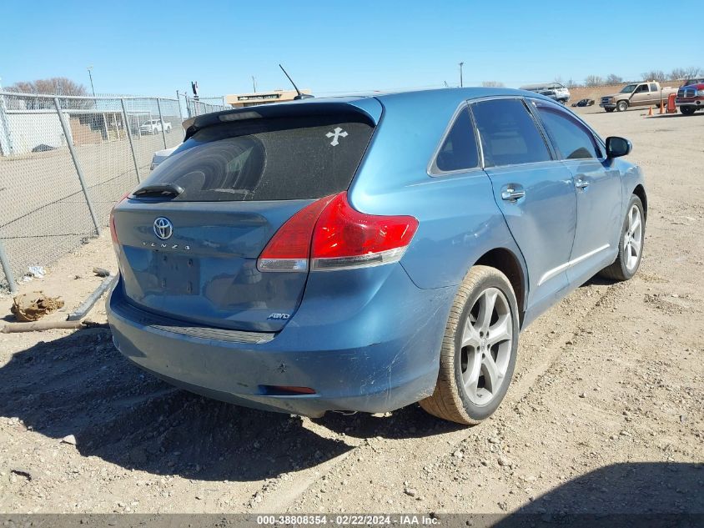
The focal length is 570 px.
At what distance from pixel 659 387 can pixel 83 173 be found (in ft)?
28.2

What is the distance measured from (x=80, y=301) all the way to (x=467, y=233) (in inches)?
168

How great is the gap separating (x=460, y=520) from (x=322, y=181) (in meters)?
1.53

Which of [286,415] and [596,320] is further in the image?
[596,320]

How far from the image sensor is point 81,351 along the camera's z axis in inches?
168

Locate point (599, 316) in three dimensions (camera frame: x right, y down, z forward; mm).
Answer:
(1925, 409, 4444)

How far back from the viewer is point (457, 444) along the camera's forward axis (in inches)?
114

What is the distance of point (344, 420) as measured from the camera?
3164 millimetres

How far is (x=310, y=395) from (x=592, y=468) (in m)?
1.37

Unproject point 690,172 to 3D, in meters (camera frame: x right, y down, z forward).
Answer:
(6.88, -1.87, 11.62)

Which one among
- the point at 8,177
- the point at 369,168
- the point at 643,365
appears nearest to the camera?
the point at 369,168

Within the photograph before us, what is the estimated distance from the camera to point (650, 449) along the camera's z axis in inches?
108

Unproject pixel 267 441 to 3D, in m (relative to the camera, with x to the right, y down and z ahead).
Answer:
(-0.44, 0.93, 2.99)

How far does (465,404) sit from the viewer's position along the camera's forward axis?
9.32 ft

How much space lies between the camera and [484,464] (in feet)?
8.92

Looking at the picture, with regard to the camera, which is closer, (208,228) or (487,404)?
(208,228)

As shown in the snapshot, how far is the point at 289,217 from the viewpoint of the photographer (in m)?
2.35

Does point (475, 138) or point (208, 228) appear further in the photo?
point (475, 138)

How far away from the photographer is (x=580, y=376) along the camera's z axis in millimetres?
3501

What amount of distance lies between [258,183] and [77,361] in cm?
246

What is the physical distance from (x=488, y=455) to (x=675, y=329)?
84.7 inches

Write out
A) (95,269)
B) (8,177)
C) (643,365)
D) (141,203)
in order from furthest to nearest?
1. (8,177)
2. (95,269)
3. (643,365)
4. (141,203)

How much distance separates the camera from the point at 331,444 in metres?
2.95
